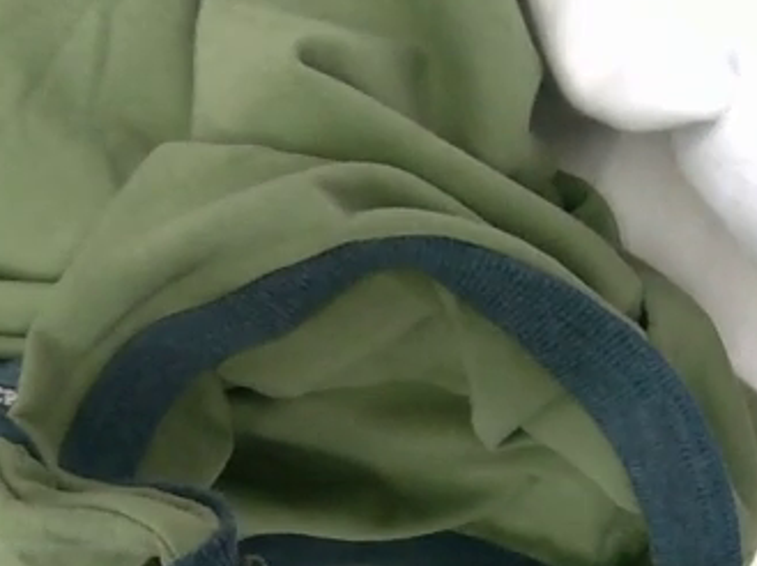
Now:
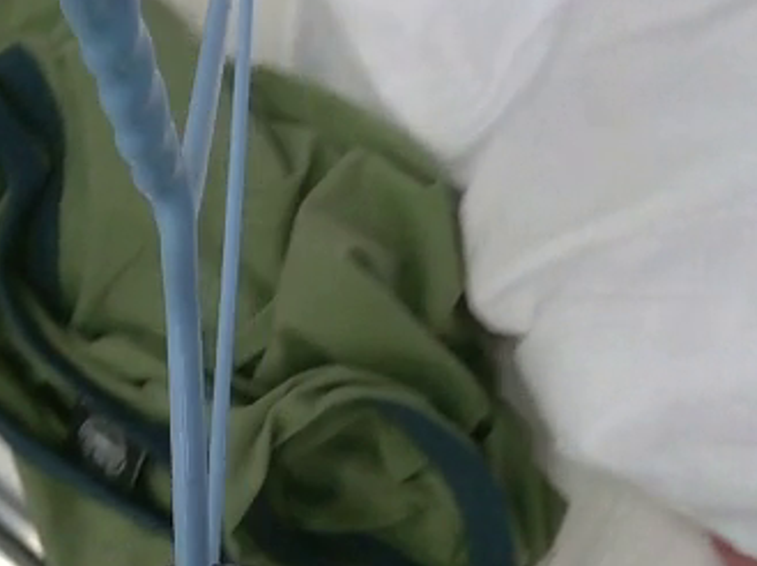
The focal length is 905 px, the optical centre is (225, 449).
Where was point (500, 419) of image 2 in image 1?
[658, 297]
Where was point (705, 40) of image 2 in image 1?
out of view
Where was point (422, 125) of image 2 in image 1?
out of view
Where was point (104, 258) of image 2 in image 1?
out of view
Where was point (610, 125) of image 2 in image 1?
out of view
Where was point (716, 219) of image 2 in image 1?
out of view
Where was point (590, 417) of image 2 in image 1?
out of view
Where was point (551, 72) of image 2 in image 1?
out of view
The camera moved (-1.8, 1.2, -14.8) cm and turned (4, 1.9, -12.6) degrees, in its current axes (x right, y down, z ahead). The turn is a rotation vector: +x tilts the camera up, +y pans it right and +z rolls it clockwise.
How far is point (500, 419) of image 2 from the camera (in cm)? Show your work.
Same point in image 1: (658, 297)
Lens distortion: small
Without the rotation = (658, 297) rotated by (-4, -1.9, 12.6) degrees = (635, 455)
Parallax in x = 635 - 500 = 135 px
Pixels from centre = 635 - 225 = 410 px
Depth = (focal length × move right - pixels from centre × move ahead) / parallax = (905 × (-1.8) - 410 × (-14.8)) / 135 = (-1629 - (-6068)) / 135 = 4439 / 135 = 32.9 cm
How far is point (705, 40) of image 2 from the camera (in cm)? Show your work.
Same point in image 1: out of view, so can't triangulate
Estimated depth ≈ 24.7 cm
